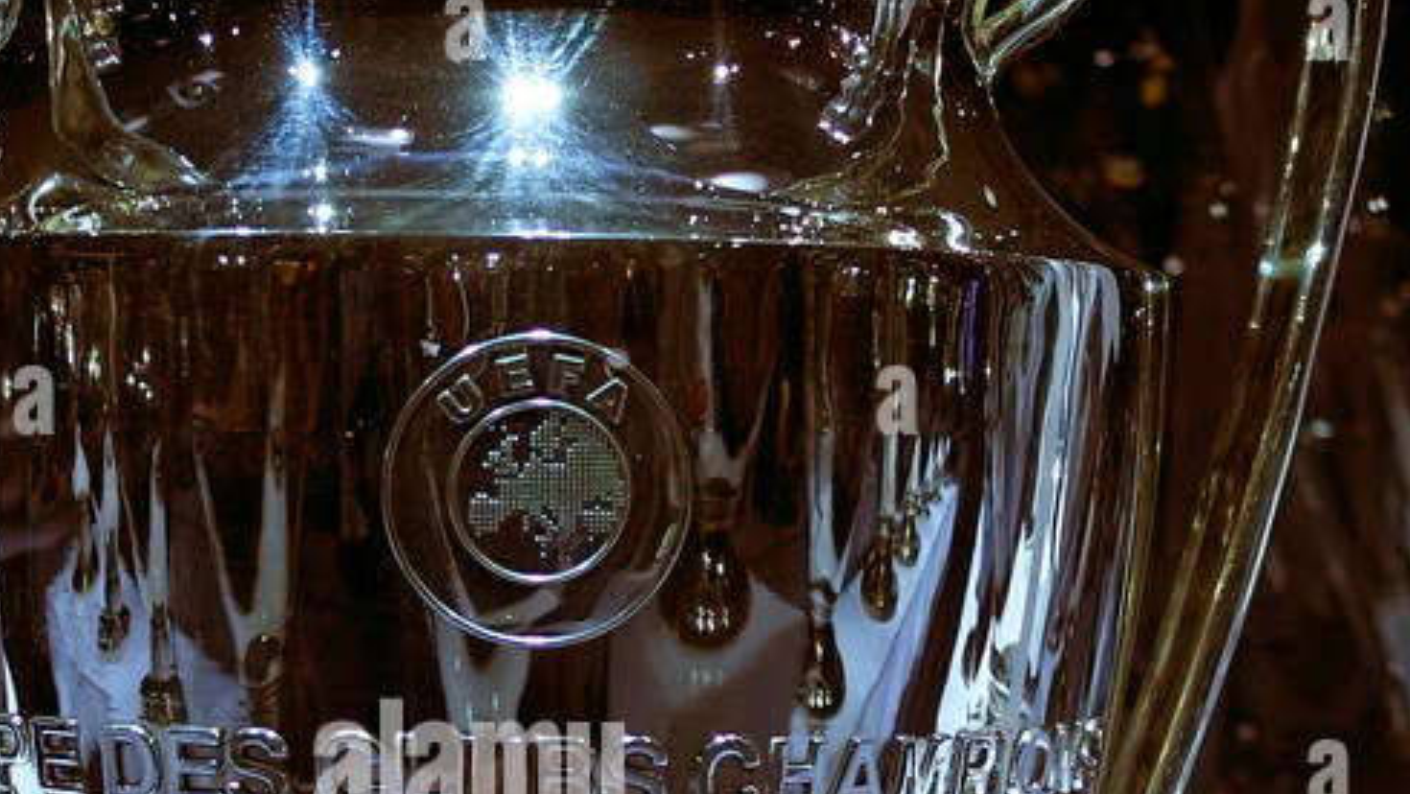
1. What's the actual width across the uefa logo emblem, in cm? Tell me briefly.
6.9 cm wide.
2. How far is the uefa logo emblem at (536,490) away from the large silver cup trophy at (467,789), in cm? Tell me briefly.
They're about 6.9 cm apart.
